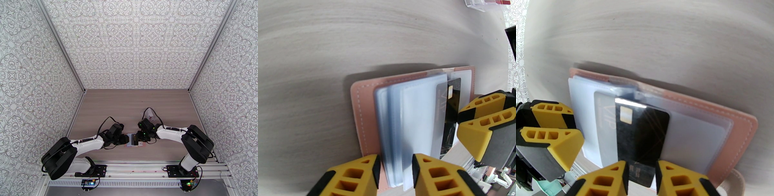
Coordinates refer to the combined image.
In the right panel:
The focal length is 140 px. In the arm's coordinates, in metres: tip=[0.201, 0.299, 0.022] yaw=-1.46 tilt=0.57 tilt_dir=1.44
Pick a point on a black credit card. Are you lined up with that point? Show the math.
Black credit card: at (645, 129)
Where the gripper would land: (648, 165)
Error right in the image ≈ -0.004 m
Error up in the image ≈ 0.032 m
Image right, in the arm's axes = (cos(yaw), sin(yaw)) = (cos(-1.46), sin(-1.46)) = (0.111, -0.994)
Image up, in the arm's axes = (-sin(yaw), cos(yaw)) = (0.994, 0.111)
Move = error right * image right + error up * image up = -0.004 * (0.111, -0.994) + 0.032 * (0.994, 0.111) = (0.031, 0.008) m
New position = tip + move = (0.201, 0.299) + (0.031, 0.008) = (0.232, 0.307) m
Distance to move = sqrt(0.031^2 + 0.008^2) = 0.032 m
Lined up (within 0.02 m)? 0.032 >= 0.02, so no
